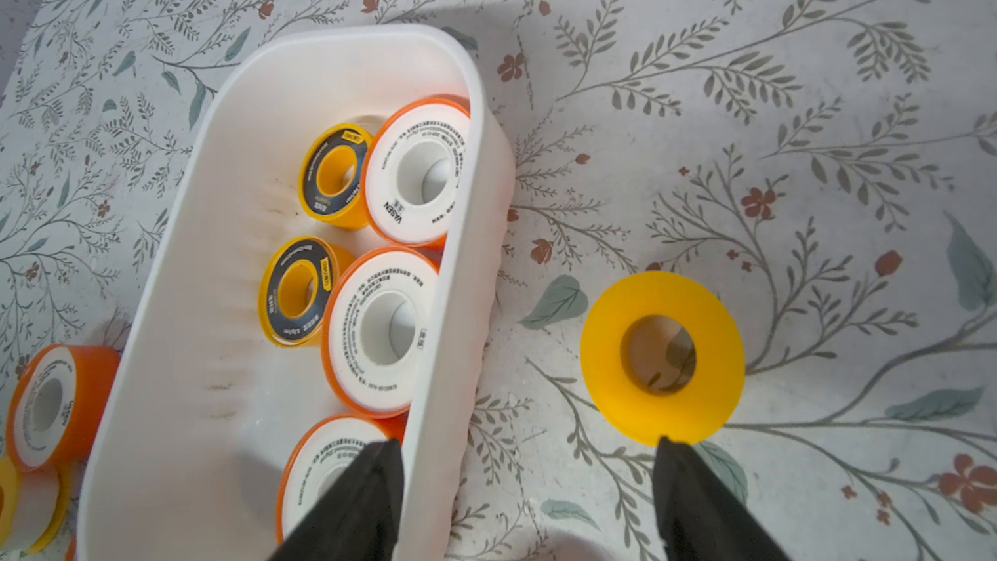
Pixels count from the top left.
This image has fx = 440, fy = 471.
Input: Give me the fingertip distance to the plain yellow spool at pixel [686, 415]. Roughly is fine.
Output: 8 cm
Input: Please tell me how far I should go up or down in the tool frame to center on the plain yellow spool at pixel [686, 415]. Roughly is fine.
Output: down: 4 cm
